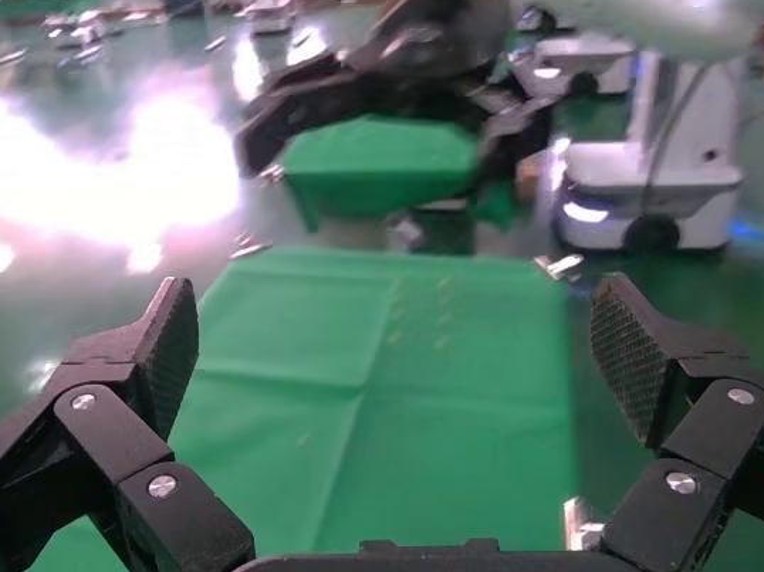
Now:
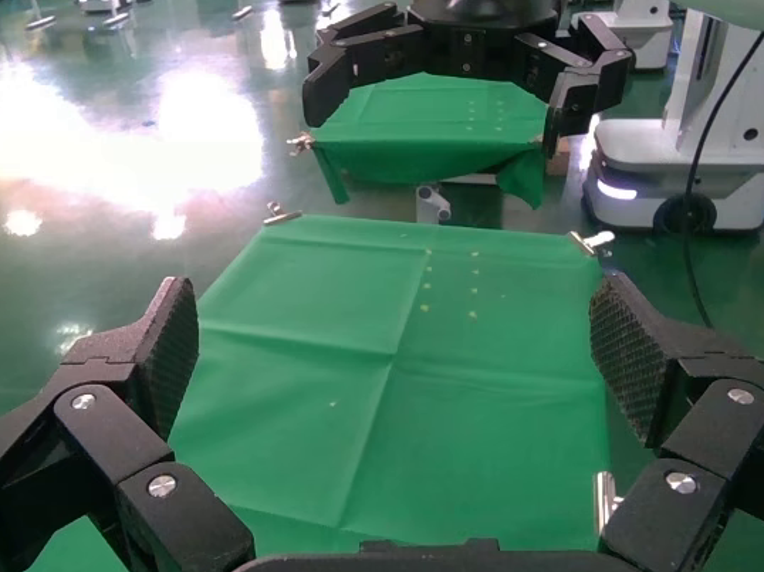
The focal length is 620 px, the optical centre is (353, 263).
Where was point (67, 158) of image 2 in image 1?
[38, 192]
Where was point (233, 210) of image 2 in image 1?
[205, 242]
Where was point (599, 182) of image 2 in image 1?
[567, 205]
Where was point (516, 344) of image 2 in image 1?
[485, 371]
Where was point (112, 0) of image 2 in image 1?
[83, 35]
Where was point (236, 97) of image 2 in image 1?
[209, 128]
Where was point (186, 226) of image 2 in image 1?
[160, 259]
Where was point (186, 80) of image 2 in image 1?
[159, 112]
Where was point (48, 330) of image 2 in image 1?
[21, 366]
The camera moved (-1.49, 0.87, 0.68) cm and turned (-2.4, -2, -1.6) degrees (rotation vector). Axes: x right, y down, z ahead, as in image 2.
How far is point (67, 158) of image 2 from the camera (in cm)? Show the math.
Same point in image 1: (38, 192)
Lens distortion: small
With the camera's turn undone = (38, 192) rotated by (2.4, 2, 1.6) degrees = (65, 159)
Disparity in x = 65 - 67 = -2 px, too small to triangulate
Estimated depth: about 305.5 cm
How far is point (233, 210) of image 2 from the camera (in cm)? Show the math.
Same point in image 1: (205, 242)
Lens distortion: small
With the camera's turn undone = (205, 242) rotated by (2.4, 2, 1.6) degrees = (228, 212)
Disparity in x = 228 - 233 = -5 px, too small to triangulate
Estimated depth: about 259.1 cm
